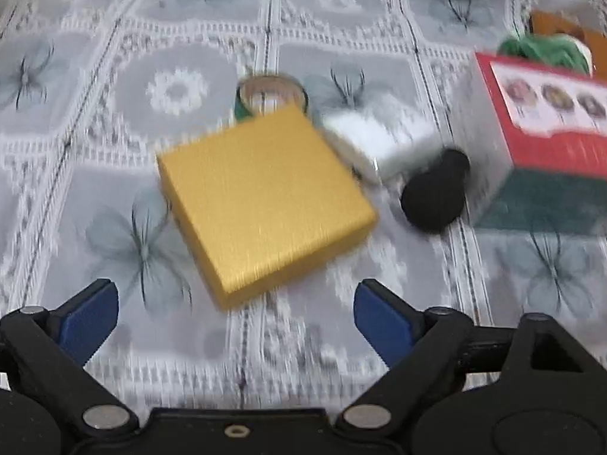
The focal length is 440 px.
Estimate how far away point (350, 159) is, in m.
0.249
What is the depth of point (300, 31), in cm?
33.8
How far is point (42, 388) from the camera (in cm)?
6.7
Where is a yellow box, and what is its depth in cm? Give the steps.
Location: (265, 204)
Endpoints: (233, 127), (303, 273)
Size in pixels = sqrt((303 - 233)**2 + (273 - 127)**2) = 162 px
Physical size ~ 8.4 cm
Distance from the camera = focal length * physical size / size in pixels = 440 * 8.4 / 162 = 22.8 cm
